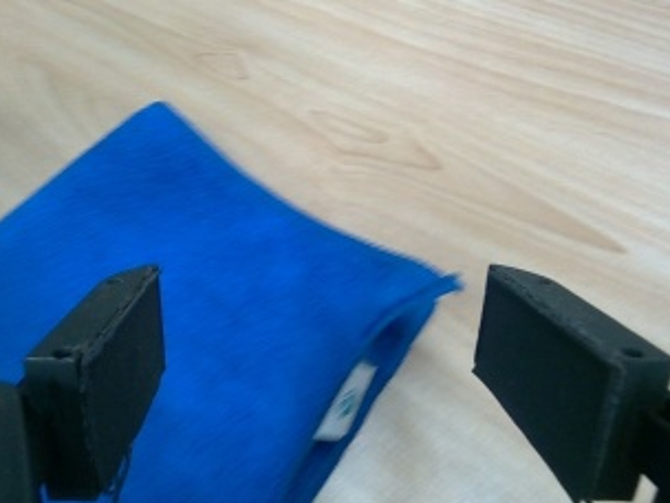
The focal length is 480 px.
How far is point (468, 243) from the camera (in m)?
0.177
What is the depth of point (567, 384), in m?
0.073
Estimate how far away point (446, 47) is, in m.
0.231
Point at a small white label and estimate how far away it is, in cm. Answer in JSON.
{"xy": [347, 404], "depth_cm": 13.8}
